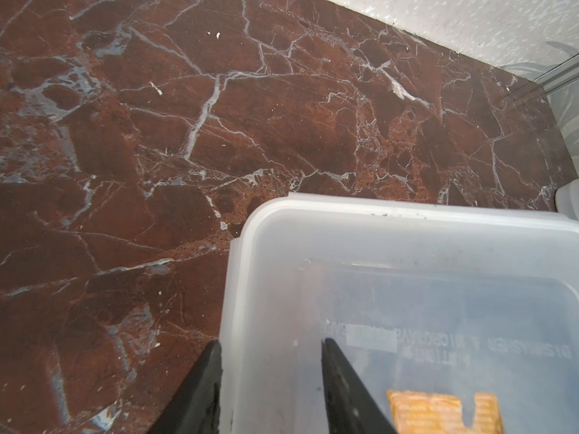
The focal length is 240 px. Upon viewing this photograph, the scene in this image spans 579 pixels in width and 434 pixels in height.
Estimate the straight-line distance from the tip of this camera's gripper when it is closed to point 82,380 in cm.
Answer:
11.5

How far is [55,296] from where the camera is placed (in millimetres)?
127

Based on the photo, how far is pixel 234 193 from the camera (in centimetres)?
18.9

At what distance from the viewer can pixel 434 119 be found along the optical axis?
335 millimetres

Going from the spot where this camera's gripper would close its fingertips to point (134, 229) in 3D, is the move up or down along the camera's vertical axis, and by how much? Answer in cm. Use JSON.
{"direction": "up", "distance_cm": 4.3}

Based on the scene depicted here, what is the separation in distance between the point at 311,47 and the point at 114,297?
0.28 metres

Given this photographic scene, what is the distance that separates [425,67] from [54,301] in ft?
1.53

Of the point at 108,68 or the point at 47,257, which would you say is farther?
the point at 108,68

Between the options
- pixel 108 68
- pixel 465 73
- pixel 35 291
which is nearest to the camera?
pixel 35 291

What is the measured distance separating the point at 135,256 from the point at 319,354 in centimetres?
12.5

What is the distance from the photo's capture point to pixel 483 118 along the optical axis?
394 mm

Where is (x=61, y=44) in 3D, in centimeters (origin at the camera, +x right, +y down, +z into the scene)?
(-16.0, -11.4, 15.9)

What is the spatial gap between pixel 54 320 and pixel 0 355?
0.95 inches

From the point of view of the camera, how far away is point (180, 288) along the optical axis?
0.16 metres

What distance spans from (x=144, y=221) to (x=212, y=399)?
11.7 cm

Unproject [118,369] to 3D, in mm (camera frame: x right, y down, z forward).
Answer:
(-98, 82, 132)

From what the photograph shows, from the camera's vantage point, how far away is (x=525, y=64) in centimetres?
52.1

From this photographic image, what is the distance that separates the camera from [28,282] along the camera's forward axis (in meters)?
0.12

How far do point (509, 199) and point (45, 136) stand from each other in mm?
515

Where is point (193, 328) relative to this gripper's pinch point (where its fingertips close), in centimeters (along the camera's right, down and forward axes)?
(-5.6, 1.8, 5.9)

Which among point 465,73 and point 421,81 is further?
point 465,73

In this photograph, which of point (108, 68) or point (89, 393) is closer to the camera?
point (89, 393)

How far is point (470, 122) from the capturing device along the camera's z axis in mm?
373

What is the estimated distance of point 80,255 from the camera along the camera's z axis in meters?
0.14

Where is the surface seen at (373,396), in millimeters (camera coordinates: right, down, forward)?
(33, 67, 100)

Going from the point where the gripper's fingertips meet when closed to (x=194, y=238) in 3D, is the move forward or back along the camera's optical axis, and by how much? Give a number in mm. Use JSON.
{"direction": "forward", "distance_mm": 72}

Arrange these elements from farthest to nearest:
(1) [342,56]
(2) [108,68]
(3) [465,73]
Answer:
(3) [465,73], (1) [342,56], (2) [108,68]
